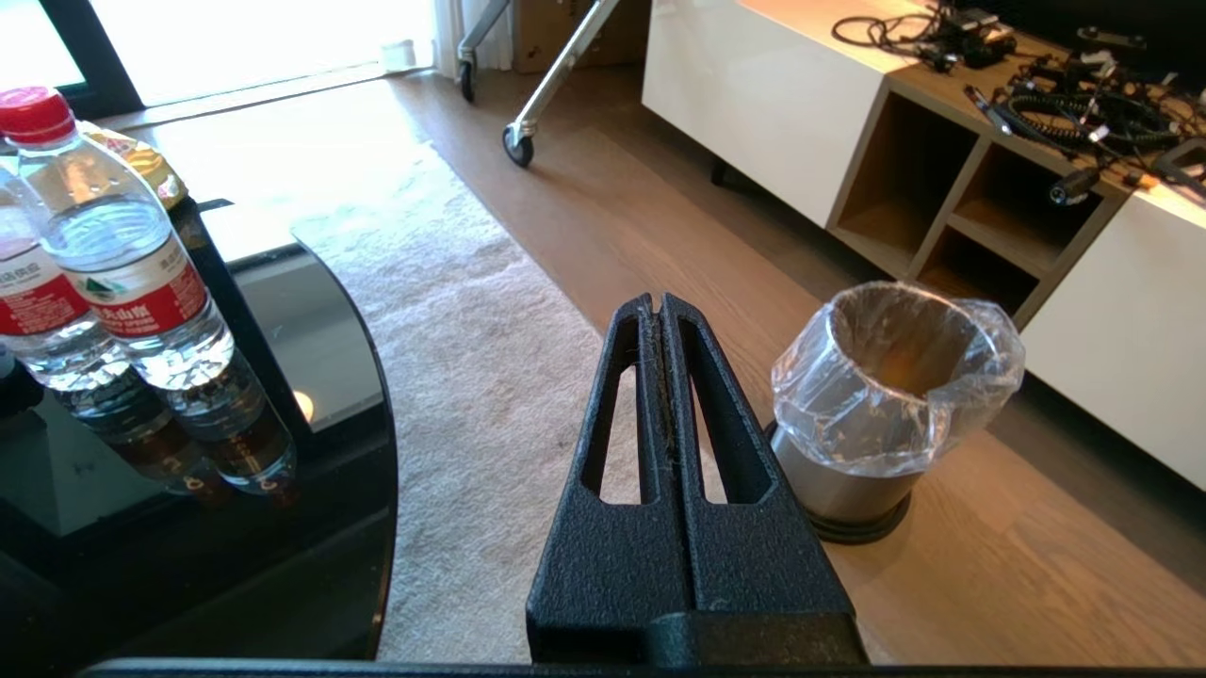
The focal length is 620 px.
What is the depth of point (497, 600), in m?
0.794
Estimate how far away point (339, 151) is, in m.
1.495
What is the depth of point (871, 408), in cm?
65.7
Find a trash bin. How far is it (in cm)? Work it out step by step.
Location: (886, 395)
Edges: (803, 327), (944, 453)
Size in pixels = sqrt((944 - 803)**2 + (453 - 327)**2) = 189 px
Actual size ~ 21.5 cm
Depth = focal length * actual size / size in pixels = 620 * 21.5 / 189 = 70.5 cm
